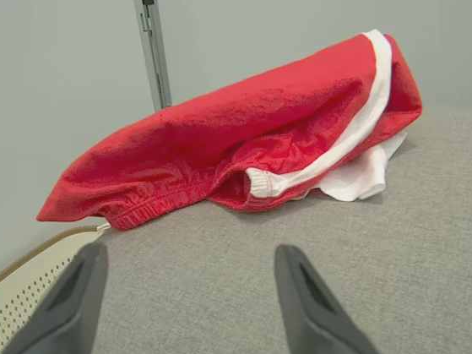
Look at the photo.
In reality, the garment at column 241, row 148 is 10.5cm wide.
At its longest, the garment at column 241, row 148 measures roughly 34.2cm.
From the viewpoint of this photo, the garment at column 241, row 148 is 35.7cm away.
